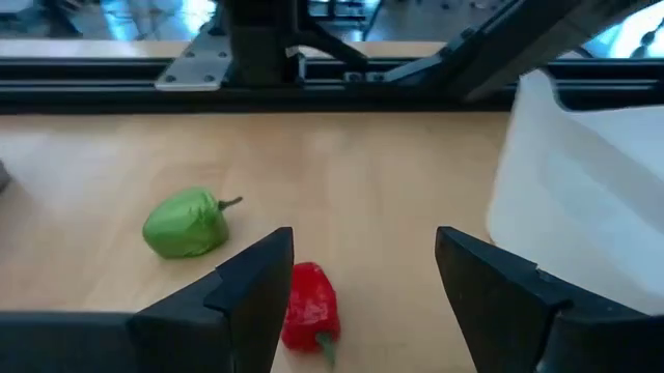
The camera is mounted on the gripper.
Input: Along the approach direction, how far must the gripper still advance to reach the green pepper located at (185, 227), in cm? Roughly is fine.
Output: 5 centimeters
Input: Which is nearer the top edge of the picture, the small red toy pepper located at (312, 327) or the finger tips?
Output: the finger tips
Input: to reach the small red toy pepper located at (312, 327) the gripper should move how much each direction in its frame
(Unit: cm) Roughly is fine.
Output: 2 centimeters left, then 4 centimeters down, then 1 centimeter forward
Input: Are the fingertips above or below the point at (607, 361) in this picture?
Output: above
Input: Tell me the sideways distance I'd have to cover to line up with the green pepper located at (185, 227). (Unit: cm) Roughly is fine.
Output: 8 centimeters left
